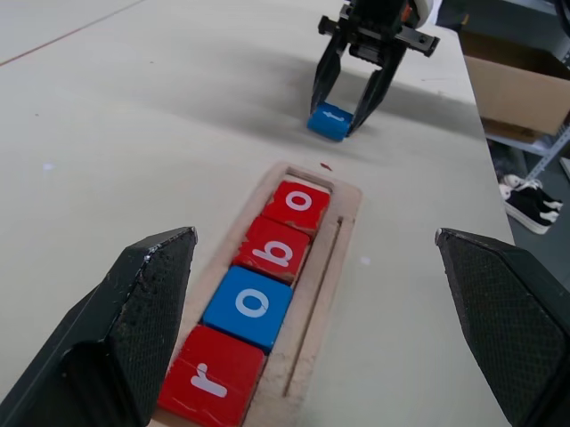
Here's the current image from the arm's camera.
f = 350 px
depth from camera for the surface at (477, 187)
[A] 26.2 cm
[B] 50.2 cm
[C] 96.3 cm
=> A
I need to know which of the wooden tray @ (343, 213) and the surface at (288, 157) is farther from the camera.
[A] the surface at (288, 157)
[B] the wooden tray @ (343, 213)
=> A
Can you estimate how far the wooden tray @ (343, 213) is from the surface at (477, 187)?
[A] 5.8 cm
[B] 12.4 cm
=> B
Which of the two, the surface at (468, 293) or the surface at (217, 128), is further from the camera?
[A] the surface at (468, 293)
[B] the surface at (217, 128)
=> B
